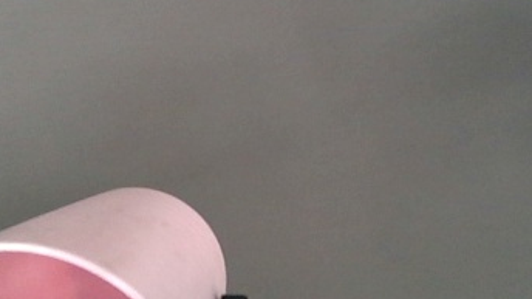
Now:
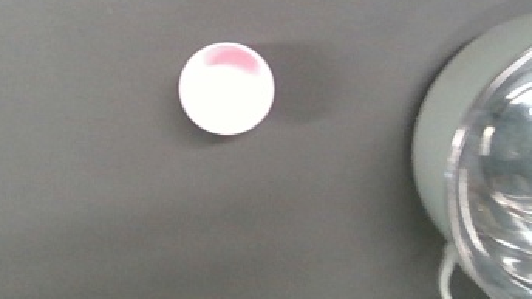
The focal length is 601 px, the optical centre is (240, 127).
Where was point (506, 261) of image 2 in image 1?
out of view
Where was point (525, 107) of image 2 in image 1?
out of view
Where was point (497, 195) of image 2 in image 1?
out of view
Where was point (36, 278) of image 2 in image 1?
hidden
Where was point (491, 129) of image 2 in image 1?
out of view
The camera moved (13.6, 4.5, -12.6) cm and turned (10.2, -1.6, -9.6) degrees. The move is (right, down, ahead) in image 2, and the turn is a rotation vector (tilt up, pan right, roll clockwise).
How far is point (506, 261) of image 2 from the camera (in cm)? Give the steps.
Match in image 1: out of view, so can't triangulate
Estimated depth ≈ 47.2 cm
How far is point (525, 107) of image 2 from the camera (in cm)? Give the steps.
Match in image 1: out of view, so can't triangulate
Estimated depth ≈ 52.4 cm
